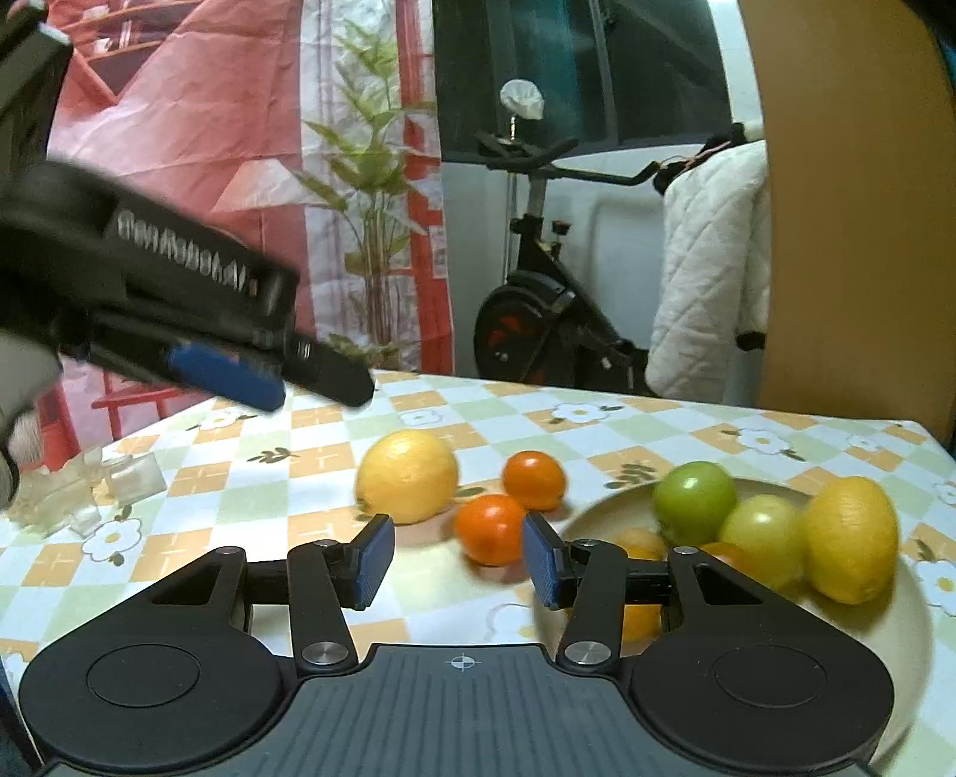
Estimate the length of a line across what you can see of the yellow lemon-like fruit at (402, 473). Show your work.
True size ≈ 5.7 cm
Opposite edges: (363, 457), (453, 495)
Size in pixels = sqrt((453 - 363)^2 + (495 - 457)^2) = 98 px
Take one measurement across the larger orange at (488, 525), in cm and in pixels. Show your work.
True size ≈ 3.7 cm
Opposite edges: (485, 565), (492, 494)
Size in pixels = sqrt((492 - 485)^2 + (565 - 494)^2) = 71 px
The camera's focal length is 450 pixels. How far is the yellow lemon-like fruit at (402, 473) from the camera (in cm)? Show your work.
Distance = focal length * true size / size in pixels = 450 * 5.7 / 98 = 26.2 cm
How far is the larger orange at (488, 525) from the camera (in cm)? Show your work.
Distance = focal length * true size / size in pixels = 450 * 3.7 / 71 = 23.5 cm
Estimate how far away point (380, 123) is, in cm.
95.8
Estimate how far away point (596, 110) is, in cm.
131.8
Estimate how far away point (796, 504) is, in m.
0.202
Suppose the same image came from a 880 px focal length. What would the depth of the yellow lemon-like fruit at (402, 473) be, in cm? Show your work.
Distance = focal length * true size / size in pixels = 880 * 5.7 / 98 = 51.2 cm
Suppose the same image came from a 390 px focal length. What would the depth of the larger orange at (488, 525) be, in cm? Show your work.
Distance = focal length * true size / size in pixels = 390 * 3.7 / 71 = 20.3 cm
